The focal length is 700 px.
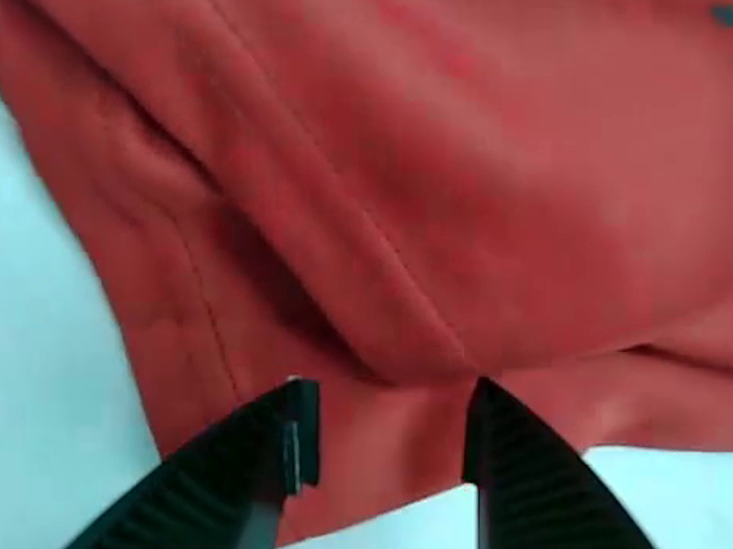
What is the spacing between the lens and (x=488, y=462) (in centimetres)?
10.7

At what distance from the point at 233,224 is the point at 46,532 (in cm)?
9.4

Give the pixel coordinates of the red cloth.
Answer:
(446, 161)

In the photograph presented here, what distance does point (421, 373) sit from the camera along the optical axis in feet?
0.472

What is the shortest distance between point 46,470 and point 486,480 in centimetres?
11.2

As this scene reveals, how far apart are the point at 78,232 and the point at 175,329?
0.092ft

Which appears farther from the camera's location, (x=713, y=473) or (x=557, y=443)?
(x=713, y=473)

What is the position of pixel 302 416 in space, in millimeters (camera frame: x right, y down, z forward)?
(-12, 26, 126)

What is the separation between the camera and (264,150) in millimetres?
133

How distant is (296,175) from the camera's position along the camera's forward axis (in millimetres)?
134

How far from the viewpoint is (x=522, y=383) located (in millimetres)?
149

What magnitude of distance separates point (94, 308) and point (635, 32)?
12.1cm

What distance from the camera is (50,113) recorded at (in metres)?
0.137

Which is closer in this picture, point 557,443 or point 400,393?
point 557,443

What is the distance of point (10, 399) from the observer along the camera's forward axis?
157 millimetres

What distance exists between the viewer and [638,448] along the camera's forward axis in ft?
0.524

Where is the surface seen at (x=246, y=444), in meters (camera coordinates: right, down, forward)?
(-0.019, 0.028, 0.113)
